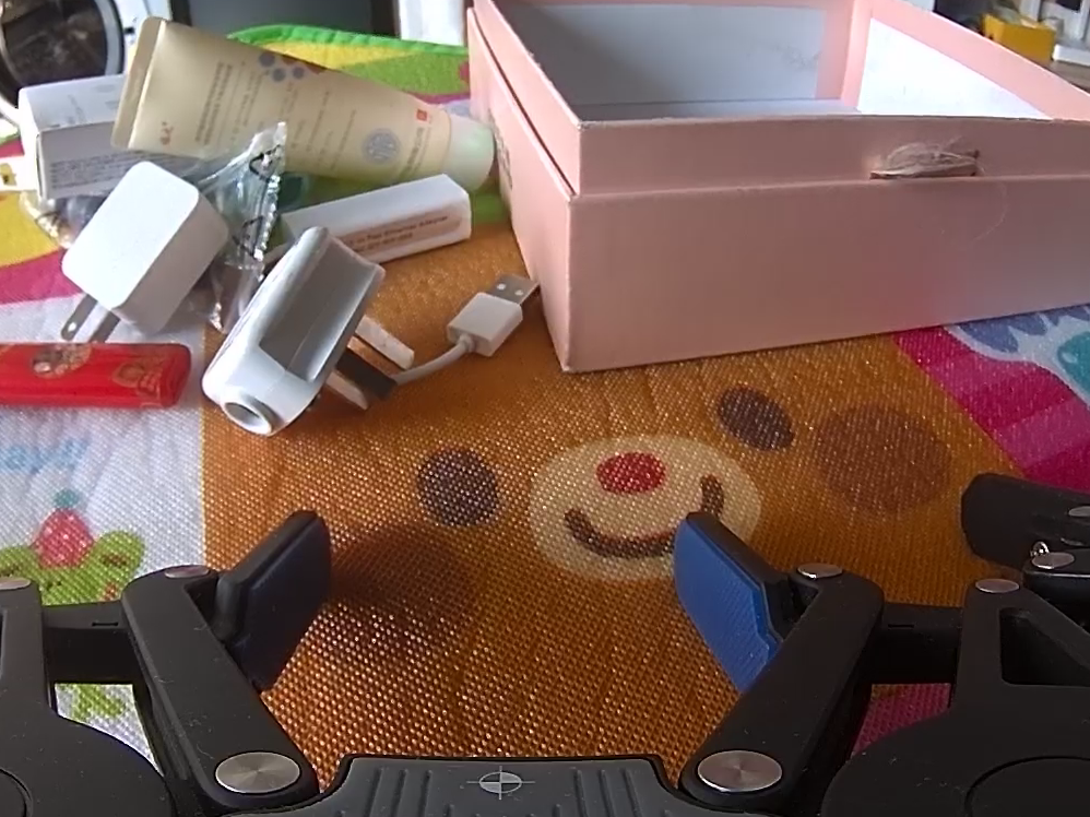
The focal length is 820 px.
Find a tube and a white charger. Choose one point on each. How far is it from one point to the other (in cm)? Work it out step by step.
Tube: pixel (200, 92), depth ≈ 24.1 cm
White charger: pixel (157, 235), depth ≈ 22.2 cm
Difference across the image ≈ 4.9 cm
Depth difference = 24.1 − 22.2 = 1.9 cm
Distance = √(difference across the image² + depth difference²) = √(4.9² + 1.9²) = 5.3 cm
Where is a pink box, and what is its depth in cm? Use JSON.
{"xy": [698, 137], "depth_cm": 18.7}
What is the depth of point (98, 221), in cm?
22.9
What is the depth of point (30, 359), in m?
0.20
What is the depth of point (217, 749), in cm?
6.4
